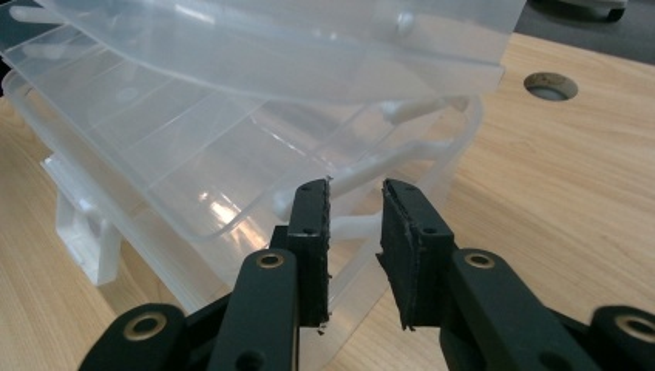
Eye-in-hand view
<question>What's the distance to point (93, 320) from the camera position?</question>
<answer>Maybe 23.5 cm.</answer>
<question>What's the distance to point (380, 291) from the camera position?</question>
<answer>Maybe 22.2 cm.</answer>
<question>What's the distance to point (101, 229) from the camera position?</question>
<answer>Maybe 18.1 cm.</answer>
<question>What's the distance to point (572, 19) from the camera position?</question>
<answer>Maybe 148.3 cm.</answer>
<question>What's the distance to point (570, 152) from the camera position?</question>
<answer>Maybe 28.8 cm.</answer>
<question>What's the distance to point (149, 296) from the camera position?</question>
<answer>Maybe 24.2 cm.</answer>
